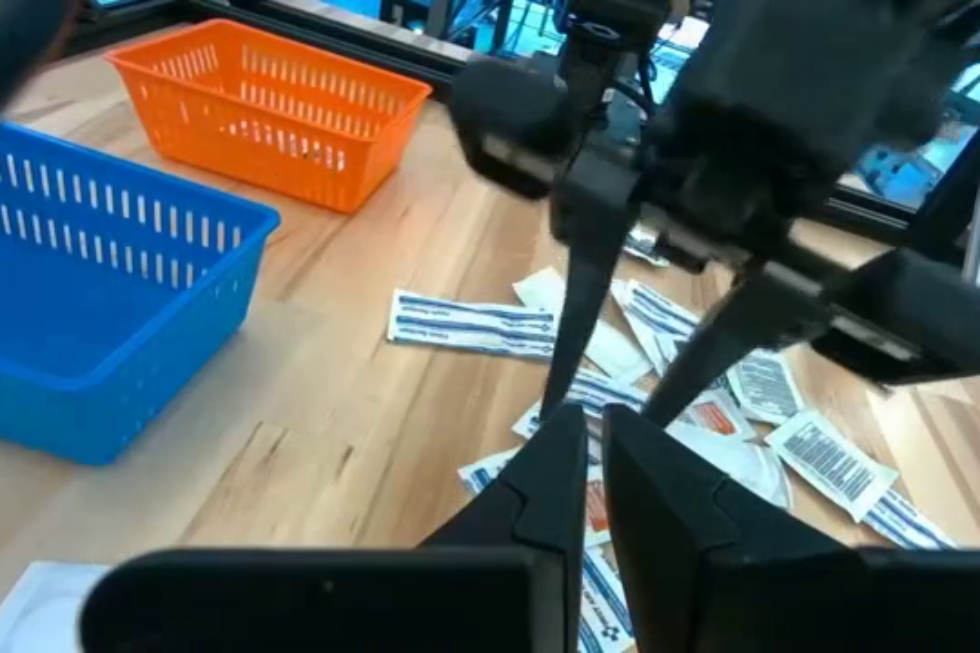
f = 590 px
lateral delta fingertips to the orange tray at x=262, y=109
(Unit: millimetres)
165 mm left, more or less.

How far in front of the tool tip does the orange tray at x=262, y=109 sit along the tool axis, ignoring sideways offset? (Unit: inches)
9.7 in more.

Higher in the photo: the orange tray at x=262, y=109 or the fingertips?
The orange tray at x=262, y=109 is higher in the photo.

